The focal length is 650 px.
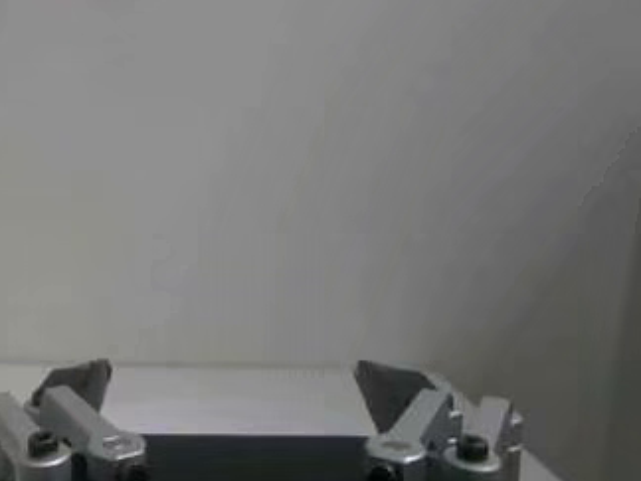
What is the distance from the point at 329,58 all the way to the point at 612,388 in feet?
1.493

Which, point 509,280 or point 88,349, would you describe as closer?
point 88,349

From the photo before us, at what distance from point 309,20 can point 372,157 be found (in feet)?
0.478

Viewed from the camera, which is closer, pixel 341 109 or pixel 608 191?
pixel 341 109

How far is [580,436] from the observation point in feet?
2.443

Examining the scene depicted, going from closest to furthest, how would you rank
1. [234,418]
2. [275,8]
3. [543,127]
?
[234,418], [275,8], [543,127]

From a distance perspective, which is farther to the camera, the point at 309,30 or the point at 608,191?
the point at 608,191

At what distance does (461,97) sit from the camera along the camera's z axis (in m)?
0.664

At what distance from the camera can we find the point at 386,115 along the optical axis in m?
0.652

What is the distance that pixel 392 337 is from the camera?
686mm

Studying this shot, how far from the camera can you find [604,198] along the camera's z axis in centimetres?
71.1

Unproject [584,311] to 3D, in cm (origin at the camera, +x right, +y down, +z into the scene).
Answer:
(26.5, 7.2, 72.5)

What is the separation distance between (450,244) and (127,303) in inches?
12.94

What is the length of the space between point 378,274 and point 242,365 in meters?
0.165

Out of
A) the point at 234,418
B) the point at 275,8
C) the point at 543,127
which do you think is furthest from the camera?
the point at 543,127

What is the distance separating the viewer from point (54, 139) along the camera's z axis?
58.7 centimetres

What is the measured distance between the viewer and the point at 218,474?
147 millimetres

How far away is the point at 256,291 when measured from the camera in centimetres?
65.0

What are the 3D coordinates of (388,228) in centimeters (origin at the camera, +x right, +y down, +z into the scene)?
(6.4, -1.2, 66.9)

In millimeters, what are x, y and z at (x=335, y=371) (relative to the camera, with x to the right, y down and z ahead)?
(11, 130, 662)

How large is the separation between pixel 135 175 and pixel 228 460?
19.46 inches

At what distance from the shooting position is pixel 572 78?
2.246 feet

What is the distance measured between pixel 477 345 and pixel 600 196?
19.3 centimetres
